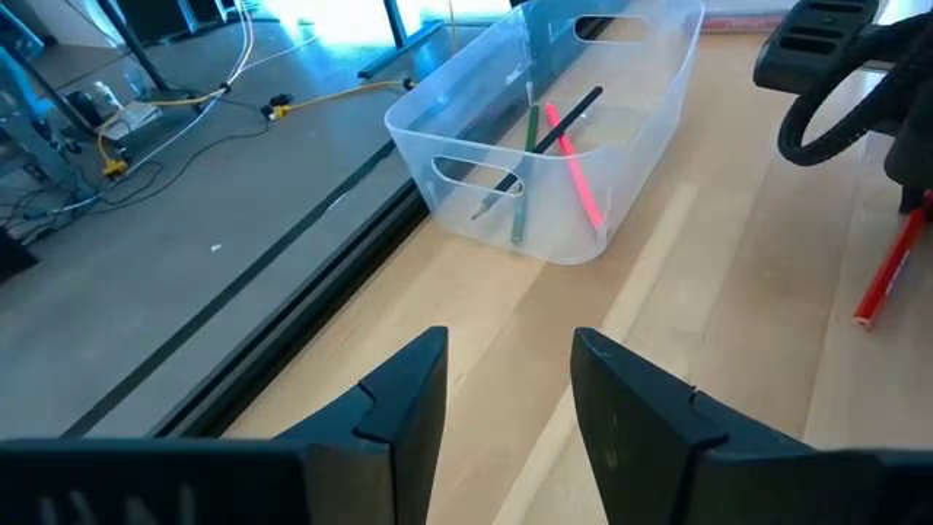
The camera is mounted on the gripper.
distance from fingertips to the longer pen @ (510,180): 0.164 metres.
